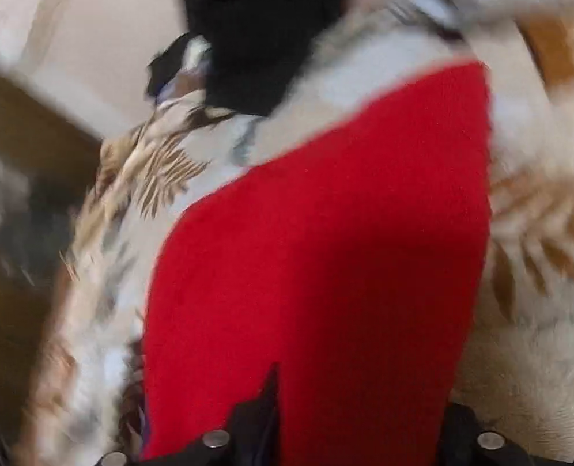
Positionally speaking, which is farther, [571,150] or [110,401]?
[110,401]

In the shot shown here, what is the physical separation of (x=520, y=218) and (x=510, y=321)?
5.1 centimetres

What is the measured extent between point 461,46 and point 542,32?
0.211 ft

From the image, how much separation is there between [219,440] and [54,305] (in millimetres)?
772

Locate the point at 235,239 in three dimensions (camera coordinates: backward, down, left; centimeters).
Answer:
(-18.7, 0.3, 2.7)

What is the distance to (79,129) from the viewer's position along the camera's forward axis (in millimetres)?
1066

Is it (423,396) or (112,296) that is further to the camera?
(112,296)

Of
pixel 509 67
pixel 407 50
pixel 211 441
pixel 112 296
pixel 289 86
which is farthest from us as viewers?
pixel 112 296

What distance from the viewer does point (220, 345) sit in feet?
0.51

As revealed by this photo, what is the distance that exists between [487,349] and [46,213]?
126.5 cm

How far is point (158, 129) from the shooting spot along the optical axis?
0.50 meters

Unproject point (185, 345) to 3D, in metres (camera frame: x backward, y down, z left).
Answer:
(-0.172, 0.056, 0.054)

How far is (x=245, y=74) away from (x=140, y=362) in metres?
0.33

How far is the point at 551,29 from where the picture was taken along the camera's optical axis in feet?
0.54

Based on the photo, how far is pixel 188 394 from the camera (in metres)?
0.16

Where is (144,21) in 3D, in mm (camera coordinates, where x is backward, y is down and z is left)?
(-774, -569, 402)

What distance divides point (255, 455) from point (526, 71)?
9.68 inches

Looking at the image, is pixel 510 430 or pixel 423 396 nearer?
pixel 423 396

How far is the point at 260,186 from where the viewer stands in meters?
0.20

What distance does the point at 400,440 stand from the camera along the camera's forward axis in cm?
7.2

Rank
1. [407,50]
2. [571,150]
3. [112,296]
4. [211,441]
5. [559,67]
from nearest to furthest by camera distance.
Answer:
1. [211,441]
2. [571,150]
3. [559,67]
4. [407,50]
5. [112,296]

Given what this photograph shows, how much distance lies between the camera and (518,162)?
6.06 inches

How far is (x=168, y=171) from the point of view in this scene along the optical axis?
454 millimetres
